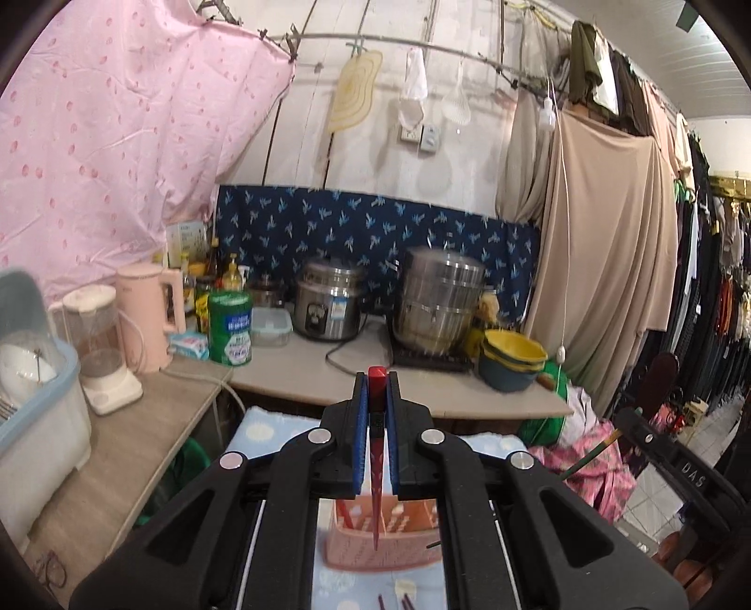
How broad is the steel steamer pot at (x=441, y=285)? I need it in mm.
~255 millimeters
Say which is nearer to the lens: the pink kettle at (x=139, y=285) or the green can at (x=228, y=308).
the pink kettle
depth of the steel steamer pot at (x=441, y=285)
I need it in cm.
~84.0 centimeters
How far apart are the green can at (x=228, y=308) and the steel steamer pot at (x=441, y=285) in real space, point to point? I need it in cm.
~59.7 centimeters
